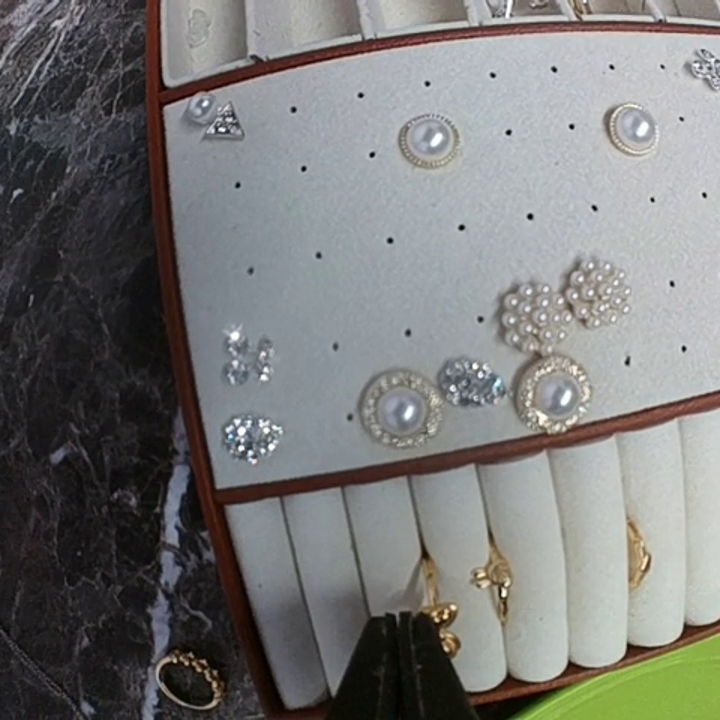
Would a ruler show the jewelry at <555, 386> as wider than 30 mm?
no
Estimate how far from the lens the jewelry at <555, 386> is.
97 mm
